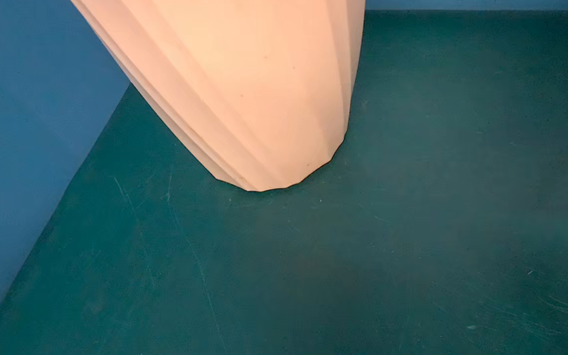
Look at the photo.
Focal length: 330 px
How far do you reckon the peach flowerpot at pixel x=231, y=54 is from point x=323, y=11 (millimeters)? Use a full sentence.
A string stretched from the peach flowerpot at pixel x=231, y=54 to point x=323, y=11 would measure 52 mm.
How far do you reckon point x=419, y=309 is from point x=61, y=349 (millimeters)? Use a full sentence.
A string stretched from point x=419, y=309 to point x=61, y=349 would measure 272 mm.
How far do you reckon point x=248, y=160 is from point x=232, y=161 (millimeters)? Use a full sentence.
A string stretched from point x=248, y=160 to point x=232, y=161 would measure 12 mm.
